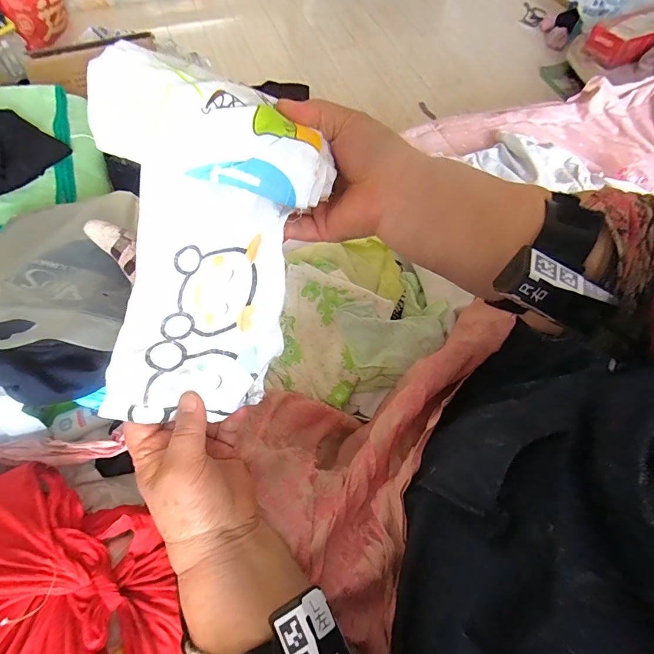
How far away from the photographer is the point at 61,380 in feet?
1.437

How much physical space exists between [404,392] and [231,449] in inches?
7.19

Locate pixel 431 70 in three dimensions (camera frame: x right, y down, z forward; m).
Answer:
(0.431, -1.054, 1.568)

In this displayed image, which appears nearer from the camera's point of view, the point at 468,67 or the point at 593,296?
the point at 593,296

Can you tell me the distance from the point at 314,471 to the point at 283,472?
31 mm

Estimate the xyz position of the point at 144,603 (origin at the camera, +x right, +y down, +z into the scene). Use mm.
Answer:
(-188, 286, 378)

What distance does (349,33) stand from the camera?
1.603 meters

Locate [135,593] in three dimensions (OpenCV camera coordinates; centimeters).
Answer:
(-19.6, 27.3, 37.4)

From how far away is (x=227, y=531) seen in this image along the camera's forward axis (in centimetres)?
25.8

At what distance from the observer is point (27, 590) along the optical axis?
32.5 centimetres

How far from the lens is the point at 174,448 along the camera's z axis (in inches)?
10.30

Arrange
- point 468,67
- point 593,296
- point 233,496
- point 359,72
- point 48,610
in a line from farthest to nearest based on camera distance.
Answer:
point 468,67
point 359,72
point 48,610
point 233,496
point 593,296

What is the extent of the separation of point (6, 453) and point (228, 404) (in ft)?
1.192

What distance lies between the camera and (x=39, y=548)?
348mm

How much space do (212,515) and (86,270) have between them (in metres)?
0.421

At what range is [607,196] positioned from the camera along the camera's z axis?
0.826 ft

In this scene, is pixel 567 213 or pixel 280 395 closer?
pixel 567 213

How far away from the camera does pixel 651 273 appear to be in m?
0.242

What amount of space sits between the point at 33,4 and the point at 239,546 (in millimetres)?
1967

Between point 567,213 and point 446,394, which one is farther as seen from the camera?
point 446,394

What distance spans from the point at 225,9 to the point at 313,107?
6.993ft

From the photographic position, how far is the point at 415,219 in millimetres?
272

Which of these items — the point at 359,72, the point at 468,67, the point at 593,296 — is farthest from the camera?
the point at 468,67
